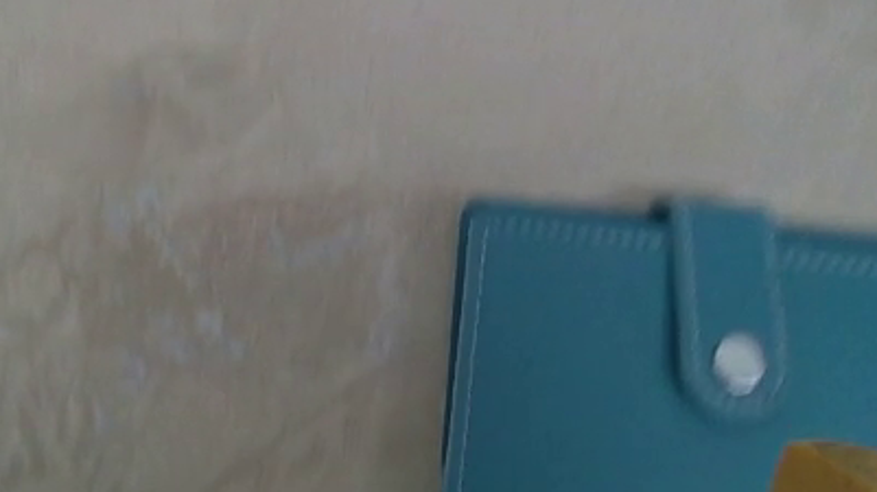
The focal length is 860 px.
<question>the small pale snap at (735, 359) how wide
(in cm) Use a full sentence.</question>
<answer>Side to side, the width of the small pale snap at (735, 359) is about 1.0 centimeters.</answer>
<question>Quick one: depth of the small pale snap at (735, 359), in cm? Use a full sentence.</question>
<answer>From where the picture was taken, the small pale snap at (735, 359) is about 16.2 centimeters away.</answer>
